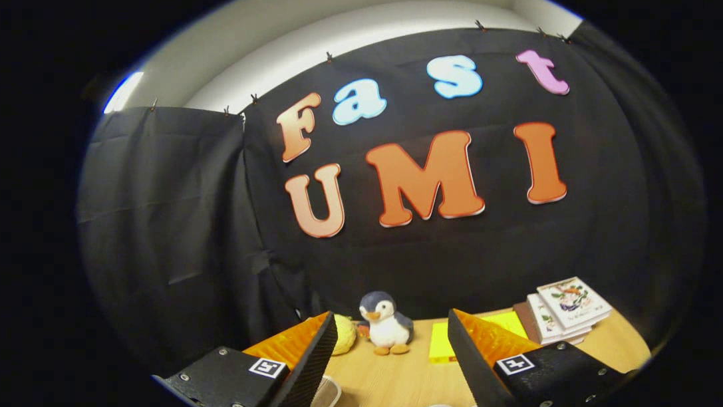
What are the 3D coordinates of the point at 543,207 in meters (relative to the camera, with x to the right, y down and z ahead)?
(0.560, -0.004, 0.507)

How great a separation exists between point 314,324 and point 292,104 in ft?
3.678

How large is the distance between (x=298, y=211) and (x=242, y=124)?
2.827ft

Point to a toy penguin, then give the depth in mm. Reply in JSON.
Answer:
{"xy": [384, 322], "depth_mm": 497}

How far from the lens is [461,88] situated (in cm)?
60.1

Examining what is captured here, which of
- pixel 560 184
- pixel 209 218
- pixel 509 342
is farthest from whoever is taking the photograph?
pixel 209 218

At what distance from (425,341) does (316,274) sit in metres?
0.621

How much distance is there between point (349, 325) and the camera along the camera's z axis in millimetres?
559

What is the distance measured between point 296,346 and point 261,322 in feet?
3.435

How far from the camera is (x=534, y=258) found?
521 mm

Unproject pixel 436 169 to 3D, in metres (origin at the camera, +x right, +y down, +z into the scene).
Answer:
(0.236, -0.130, 0.662)

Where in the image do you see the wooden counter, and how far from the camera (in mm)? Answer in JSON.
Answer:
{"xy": [390, 382], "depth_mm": 339}

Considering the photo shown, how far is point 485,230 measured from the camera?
0.600 metres

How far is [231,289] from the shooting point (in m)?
0.846

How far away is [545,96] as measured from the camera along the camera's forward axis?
1.517ft

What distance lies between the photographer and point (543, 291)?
40.9cm

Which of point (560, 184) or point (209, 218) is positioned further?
point (209, 218)

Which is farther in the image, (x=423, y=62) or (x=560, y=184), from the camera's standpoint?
(x=423, y=62)

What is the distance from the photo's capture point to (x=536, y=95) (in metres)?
0.478
